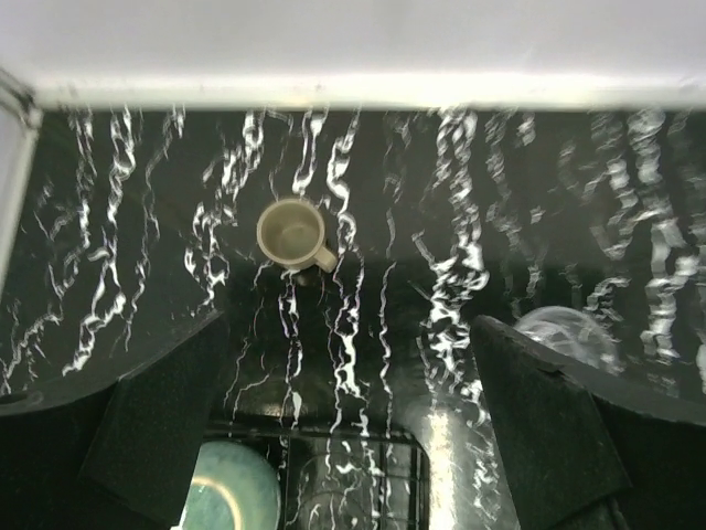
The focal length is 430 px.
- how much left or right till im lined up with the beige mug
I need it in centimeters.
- 6.8 centimetres to the left
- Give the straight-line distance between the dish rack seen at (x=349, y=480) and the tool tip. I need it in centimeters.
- 32.5 centimetres
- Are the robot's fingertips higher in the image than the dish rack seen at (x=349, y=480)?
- yes
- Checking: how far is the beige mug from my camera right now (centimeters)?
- 46.3 centimetres
